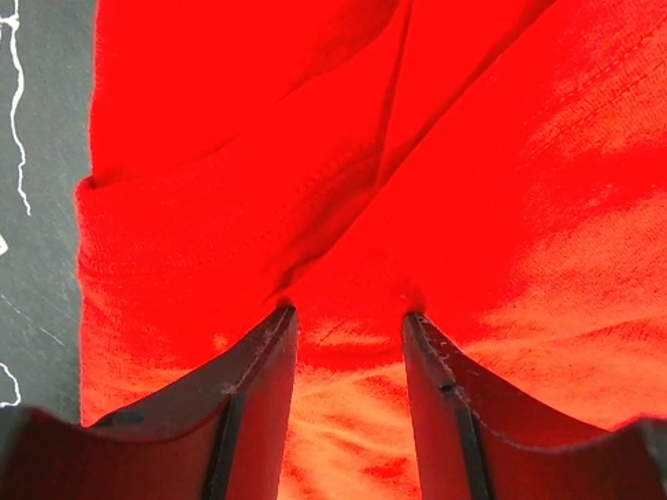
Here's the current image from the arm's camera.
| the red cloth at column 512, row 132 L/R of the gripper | Right |
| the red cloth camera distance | 0.113 m |
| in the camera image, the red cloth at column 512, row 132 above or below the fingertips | Above |
